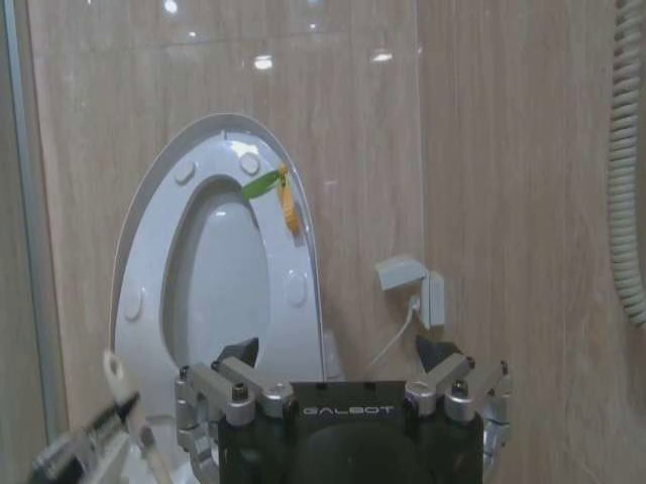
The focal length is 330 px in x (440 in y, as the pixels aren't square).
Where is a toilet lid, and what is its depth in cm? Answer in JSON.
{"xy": [214, 272], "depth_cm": 65.3}
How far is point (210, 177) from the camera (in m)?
0.64
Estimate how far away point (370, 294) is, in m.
0.95
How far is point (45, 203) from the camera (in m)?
0.92
